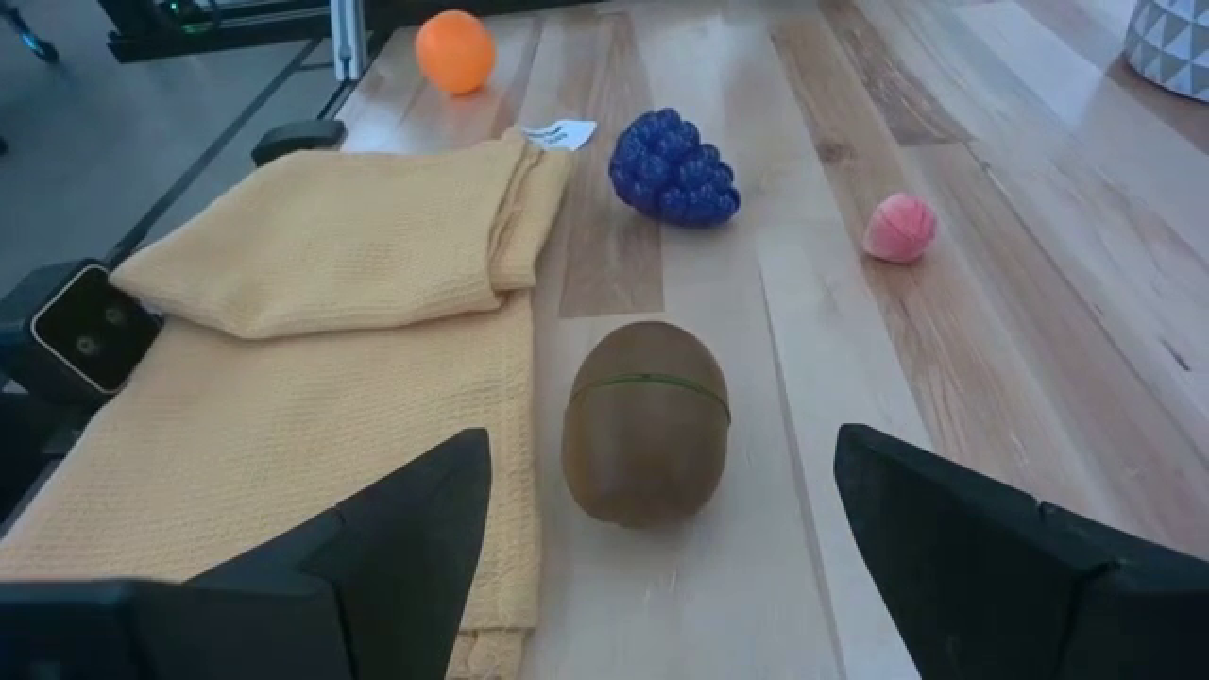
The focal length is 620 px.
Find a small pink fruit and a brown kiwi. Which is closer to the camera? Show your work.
Small pink fruit: pixel (900, 225), depth ≈ 25.3 cm
Brown kiwi: pixel (648, 420), depth ≈ 17.3 cm
Depths: 17.3 < 25.3
Closer to the camera: brown kiwi
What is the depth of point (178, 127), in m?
2.72
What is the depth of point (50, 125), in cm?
290.0
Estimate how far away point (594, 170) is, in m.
0.35
